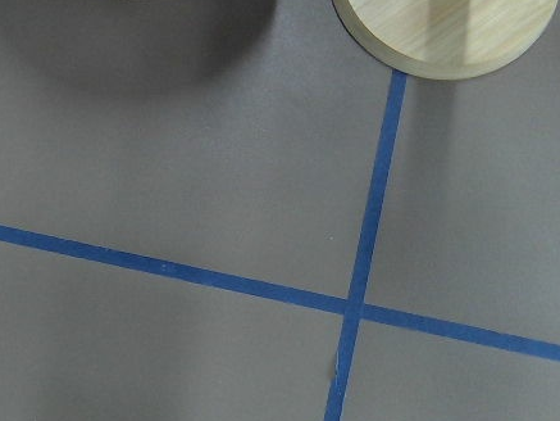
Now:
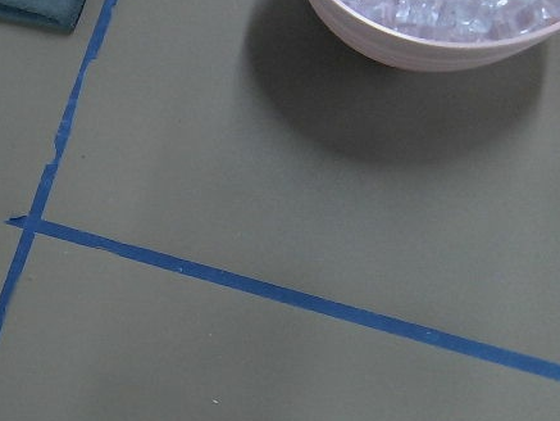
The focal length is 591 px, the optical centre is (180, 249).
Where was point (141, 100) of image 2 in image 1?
out of view
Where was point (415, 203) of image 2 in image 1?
[152, 137]
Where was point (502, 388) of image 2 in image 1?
[234, 314]
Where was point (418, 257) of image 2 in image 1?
[154, 191]
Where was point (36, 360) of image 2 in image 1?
out of view
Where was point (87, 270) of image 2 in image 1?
out of view
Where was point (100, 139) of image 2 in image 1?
out of view
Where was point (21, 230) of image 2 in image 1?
out of view
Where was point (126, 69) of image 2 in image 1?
out of view
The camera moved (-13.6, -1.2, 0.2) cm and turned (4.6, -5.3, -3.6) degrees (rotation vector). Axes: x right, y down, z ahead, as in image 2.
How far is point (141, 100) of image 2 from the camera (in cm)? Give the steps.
Match in image 1: out of view, so can't triangulate
Depth ≈ 43.1 cm
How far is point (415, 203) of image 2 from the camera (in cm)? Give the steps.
Match in image 1: (152, 137)
Lens distortion: small
Without the rotation = (152, 137) rotated by (-4.6, 5.3, 3.6) degrees = (212, 186)
Disparity in x = 212 - 415 = -203 px
Pixels from centre = 212 - 180 = 32 px
Depth = (focal length × move right - pixels from centre × move ahead) / disparity = (591 × (-13.6) - 32 × 0.2) / (-203) = (-8037.6 - 6.4) / (-203) = -8044 / (-203) = 39.6 cm
